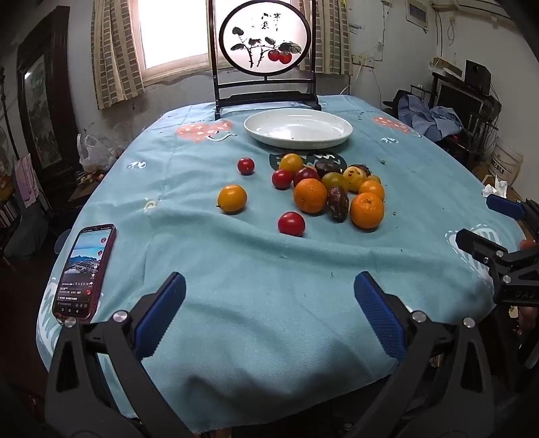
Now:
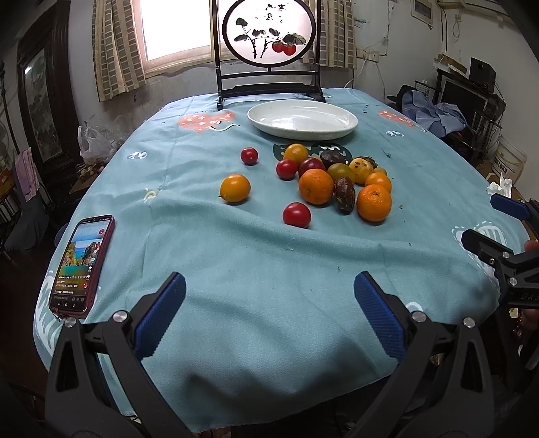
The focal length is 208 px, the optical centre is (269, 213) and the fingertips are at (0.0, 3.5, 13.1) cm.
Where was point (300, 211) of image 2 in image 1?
[294, 220]
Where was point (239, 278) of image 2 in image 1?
[235, 285]
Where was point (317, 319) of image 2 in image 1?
[309, 323]
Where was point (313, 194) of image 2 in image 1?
[307, 204]
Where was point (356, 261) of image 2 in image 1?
[347, 267]
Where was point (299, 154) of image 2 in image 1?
[294, 163]
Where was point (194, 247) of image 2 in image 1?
[192, 256]
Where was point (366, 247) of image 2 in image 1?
[357, 254]
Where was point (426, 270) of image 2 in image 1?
[417, 274]
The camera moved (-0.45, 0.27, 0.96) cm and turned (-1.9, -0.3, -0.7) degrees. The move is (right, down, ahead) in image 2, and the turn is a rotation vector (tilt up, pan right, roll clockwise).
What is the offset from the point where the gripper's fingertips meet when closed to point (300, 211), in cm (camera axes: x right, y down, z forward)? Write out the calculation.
In image 1: (294, 220)
Lens distortion: small
Without the rotation = (294, 220) rotated by (1.9, 0.3, 0.7) degrees = (295, 213)
Parallax in x = 295 − 300 = -5 px, too small to triangulate
Depth by eye ≈ 22.1 cm
Right of the camera = (x − centre x) × depth / focal length = (300 − 269) × 22.1 / 208 = 3.3 cm
Down from the camera = (y − centre y) × depth / focal length = (211 − 213) × 22.1 / 208 = -0.2 cm
From the fingertips = (right, down, depth) − fingertips = (3.3, -0.2, 22.1) − (0.0, 3.5, 13.1) = (3.3, -3.7, 9.0) cm
If I closed now, would that point be between the fingertips? no
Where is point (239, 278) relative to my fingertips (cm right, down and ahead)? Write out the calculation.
In image 1: (235, 285)
Lens distortion: small
Without the rotation = (235, 285) rotated by (1.9, 0.3, 0.7) degrees = (236, 277)
Parallax in x = 236 − 239 = -3 px, too small to triangulate
Depth by eye ≈ 18.2 cm
Right of the camera ≈ -2.8 cm
Down from the camera ≈ 6.0 cm
From the fingertips = (right, down, depth) − fingertips = (-2.8, 6.0, 18.2) − (0.0, 3.5, 13.1) = (-2.8, 2.5, 5.1) cm
If I closed now, would that point be between the fingertips? no
